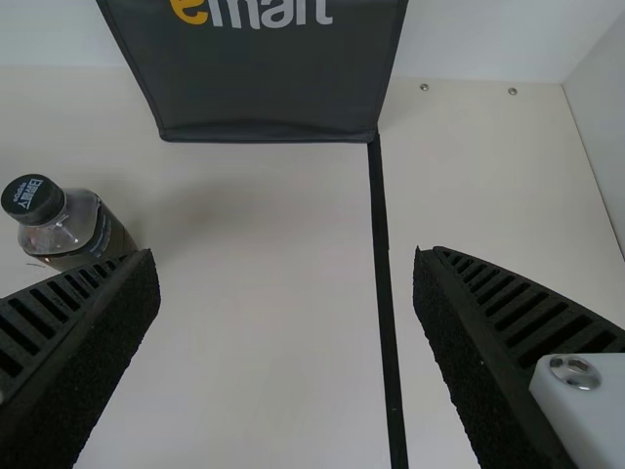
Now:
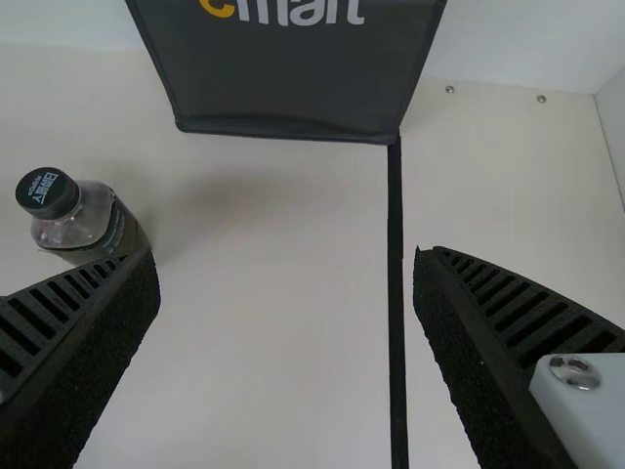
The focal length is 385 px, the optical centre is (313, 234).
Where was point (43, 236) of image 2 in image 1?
[30, 243]
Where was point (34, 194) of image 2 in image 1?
[20, 200]
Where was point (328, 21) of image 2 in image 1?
[298, 22]
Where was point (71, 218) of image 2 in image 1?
[58, 224]
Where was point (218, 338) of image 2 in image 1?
[210, 339]
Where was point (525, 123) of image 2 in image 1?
[499, 115]
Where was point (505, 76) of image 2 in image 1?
[476, 72]
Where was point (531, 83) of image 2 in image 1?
[502, 77]
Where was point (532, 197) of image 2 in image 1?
[511, 185]
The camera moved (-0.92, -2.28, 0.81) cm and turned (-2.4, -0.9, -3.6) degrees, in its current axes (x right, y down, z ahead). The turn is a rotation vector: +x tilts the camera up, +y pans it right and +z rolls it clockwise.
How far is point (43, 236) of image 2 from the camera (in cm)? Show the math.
Same point in image 1: (30, 243)
Lens distortion: small
Corrected for the turn = (30, 243) rotated by (2.4, 0.9, 3.6) degrees = (39, 209)
Parallax in y = 209 − 236 = -27 px
Pixels from centre = 209 − 234 = -25 px
Depth = (focal length × move down − pixels from centre × move ahead) / parallax = (385 × (-2.28) − (-25) × 0.81) / (-27) = (-877.8 − (-20.25)) / (-27) = -857.55 / (-27) = 31.8 cm
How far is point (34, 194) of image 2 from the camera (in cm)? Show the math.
Same point in image 1: (20, 200)
Lens distortion: small
Corrected for the turn = (20, 200) rotated by (2.4, 0.9, 3.6) degrees = (31, 166)
Parallax in y = 166 − 194 = -28 px
Pixels from centre = 166 − 234 = -68 px
Depth = (focal length × move down − pixels from centre × move ahead) / parallax = (385 × (-2.28) − (-68) × 0.81) / (-28) = (-877.8 − (-55.08)) / (-28) = -822.72 / (-28) = 29.4 cm
